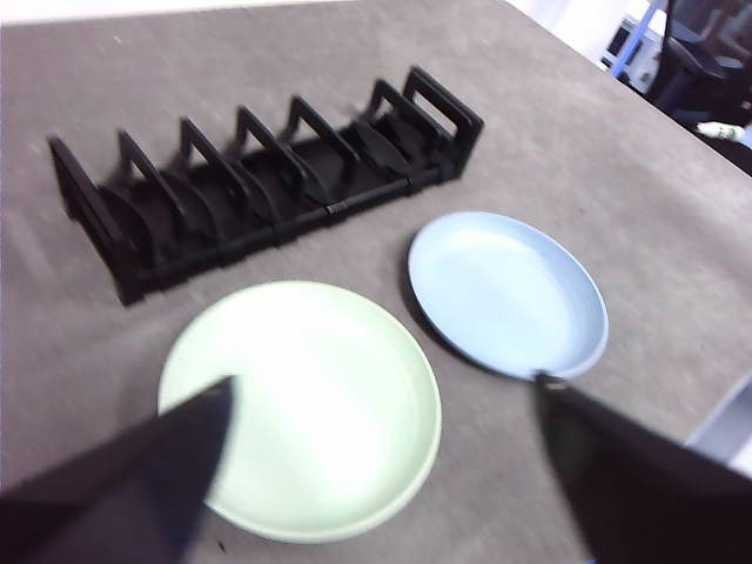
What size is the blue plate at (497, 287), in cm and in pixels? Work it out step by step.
Actual size ≈ 20.4 cm
Edge pixels: (410, 248), (604, 345)
Size in pixels = √((604 − 410)² + (345 − 248)²) = 217 px
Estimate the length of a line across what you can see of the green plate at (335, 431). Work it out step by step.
Actual size ≈ 20.0 cm
Edge pixels: (244, 290), (366, 529)
Size in pixels = √((366 − 244)² + (529 − 290)²) = 268 px
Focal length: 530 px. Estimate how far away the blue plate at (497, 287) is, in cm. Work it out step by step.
Distance = focal length × actual size ÷ size in pixels = 530 × 20.4 ÷ 217 = 49.8 cm
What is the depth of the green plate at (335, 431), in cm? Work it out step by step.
Distance = focal length × actual size ÷ size in pixels = 530 × 20.0 ÷ 268 = 39.6 cm
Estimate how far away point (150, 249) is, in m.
0.432
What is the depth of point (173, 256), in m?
0.433
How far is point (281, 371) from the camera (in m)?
0.415
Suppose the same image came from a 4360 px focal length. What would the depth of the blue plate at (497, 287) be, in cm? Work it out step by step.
Distance = focal length × actual size ÷ size in pixels = 4360 × 20.4 ÷ 217 = 409.9 cm
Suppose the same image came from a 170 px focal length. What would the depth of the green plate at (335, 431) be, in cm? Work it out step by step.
Distance = focal length × actual size ÷ size in pixels = 170 × 20.0 ÷ 268 = 12.7 cm
